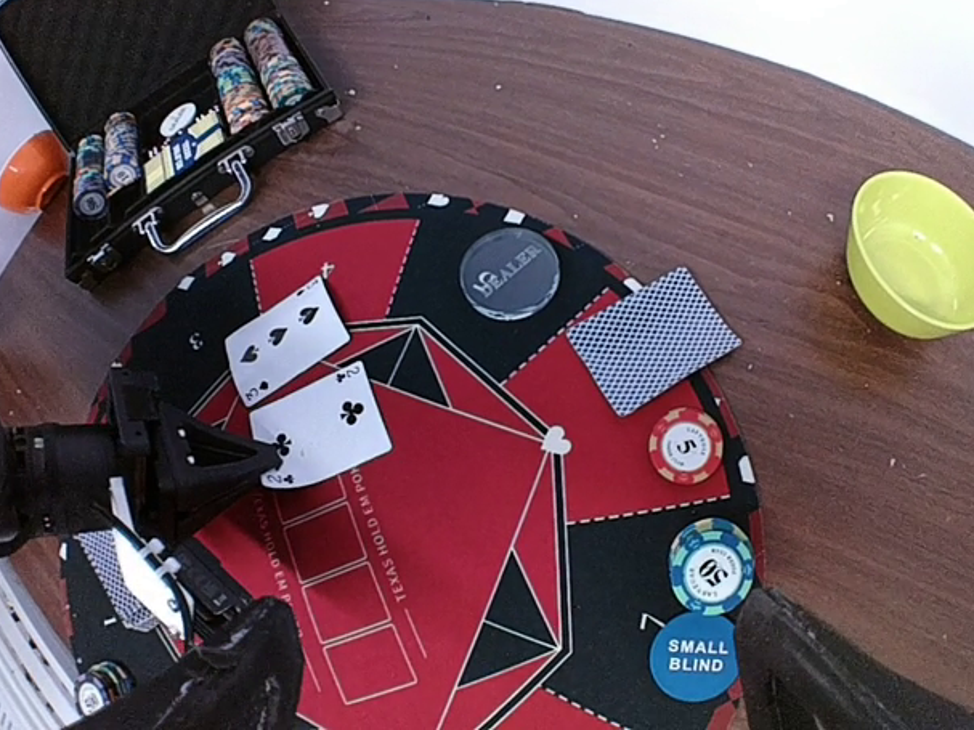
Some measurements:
Q1. Left or right: where is the white-faced playing card at (326, 429) relative to the jaws? Reply in plain English.
A1. left

Q2. For alignment with the spade card at (300, 329), would you move the gripper left or right? Reply in plain English.
A2. Left, that's it.

Q3. What's the distance from my viewpoint to the white-faced playing card at (326, 429) (inches)? Roughly is fine. Reply in plain English.
A3. Depth: 12 inches.

